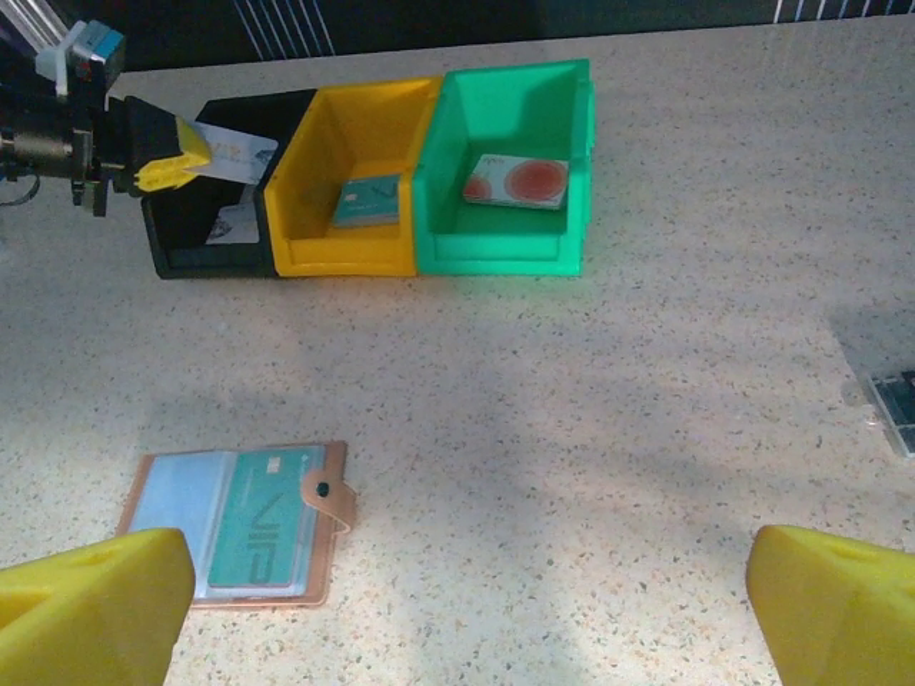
Prompt: In the picture, if the reddish card at 518,182 slid a little to the right, would the sideways gap between the reddish card at 518,182 and the teal credit card at 265,522 widen?
Response: yes

Prompt: If a laser pointer held at the teal credit card at 265,522 put its dot on the reddish card at 518,182, in which direction across the image was it shining, left or right?
Response: right

